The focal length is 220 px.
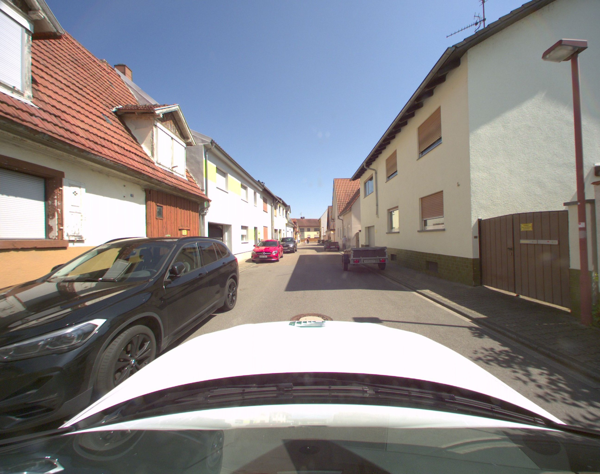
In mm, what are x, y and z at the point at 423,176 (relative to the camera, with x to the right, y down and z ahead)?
(4511, -2211, 8515)

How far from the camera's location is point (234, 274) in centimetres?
518

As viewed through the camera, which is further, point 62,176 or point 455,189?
point 455,189

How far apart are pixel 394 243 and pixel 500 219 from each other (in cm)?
619

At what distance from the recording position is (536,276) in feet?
14.9

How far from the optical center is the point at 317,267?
1115 centimetres

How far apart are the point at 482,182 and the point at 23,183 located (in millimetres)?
10114

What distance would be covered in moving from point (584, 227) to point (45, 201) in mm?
9581

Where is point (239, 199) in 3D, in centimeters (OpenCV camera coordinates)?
(-431, -239, 1494)

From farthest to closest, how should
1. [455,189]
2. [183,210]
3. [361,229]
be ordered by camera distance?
[361,229] → [183,210] → [455,189]

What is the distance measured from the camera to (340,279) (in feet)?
26.4

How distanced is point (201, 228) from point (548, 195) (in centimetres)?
1205

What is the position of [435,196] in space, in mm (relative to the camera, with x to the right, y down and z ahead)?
(4596, -1350, 7887)

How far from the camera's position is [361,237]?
18560 millimetres

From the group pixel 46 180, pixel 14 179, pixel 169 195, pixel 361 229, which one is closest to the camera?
pixel 14 179

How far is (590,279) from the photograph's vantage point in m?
3.56

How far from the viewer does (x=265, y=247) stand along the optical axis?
14466 mm

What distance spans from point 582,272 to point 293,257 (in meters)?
14.2

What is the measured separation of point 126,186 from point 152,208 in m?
0.98

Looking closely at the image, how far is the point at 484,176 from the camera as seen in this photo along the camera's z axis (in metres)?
6.08

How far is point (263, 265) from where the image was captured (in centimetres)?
1273

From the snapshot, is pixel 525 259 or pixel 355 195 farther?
pixel 355 195
